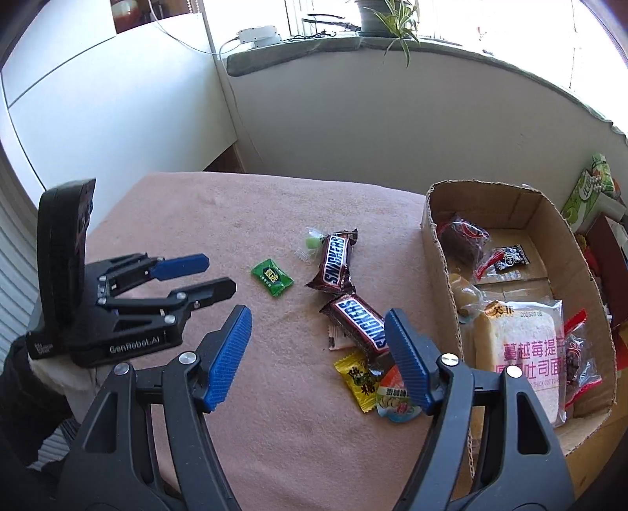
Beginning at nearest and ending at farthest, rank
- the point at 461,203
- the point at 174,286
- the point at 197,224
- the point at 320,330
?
the point at 320,330, the point at 461,203, the point at 174,286, the point at 197,224

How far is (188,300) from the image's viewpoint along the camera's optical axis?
5.79 inches

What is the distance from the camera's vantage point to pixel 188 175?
0.415 meters

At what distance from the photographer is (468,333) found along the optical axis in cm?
16.9

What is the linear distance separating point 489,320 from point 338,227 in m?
0.185

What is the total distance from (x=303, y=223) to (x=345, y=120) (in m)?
0.470

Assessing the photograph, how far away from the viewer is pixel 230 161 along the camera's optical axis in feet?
2.853

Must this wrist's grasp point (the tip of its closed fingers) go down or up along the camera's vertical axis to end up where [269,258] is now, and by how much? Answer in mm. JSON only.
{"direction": "up", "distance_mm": 25}

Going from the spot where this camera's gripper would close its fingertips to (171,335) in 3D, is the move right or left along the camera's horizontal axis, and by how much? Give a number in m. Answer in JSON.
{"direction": "left", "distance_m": 0.086}

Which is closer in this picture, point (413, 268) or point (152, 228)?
point (413, 268)

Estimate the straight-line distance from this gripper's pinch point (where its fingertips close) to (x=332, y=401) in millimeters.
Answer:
87

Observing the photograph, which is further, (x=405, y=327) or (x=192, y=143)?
(x=192, y=143)

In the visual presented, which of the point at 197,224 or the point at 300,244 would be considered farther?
the point at 197,224

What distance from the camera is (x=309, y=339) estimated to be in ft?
0.641

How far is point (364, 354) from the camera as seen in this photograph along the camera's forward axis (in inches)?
6.86

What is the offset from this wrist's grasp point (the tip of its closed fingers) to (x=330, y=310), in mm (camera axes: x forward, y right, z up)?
(68, 11, -16)

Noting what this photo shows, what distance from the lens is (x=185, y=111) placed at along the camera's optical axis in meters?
0.553

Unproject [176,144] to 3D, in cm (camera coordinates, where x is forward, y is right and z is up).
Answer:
(56.6, -40.2, 29.6)

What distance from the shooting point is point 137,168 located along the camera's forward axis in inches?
18.42

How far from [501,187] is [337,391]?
0.847ft

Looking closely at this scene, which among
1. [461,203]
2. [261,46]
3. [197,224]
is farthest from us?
[261,46]

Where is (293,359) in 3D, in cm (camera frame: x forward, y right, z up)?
(18.6, -1.8, -9.3)

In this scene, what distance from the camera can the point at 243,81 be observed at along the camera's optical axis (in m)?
0.600

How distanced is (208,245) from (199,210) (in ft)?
0.274

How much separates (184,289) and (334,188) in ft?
0.762

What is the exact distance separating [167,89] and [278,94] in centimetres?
32.8

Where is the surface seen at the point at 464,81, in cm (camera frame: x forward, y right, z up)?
(39.7, 35.9, 40.0)
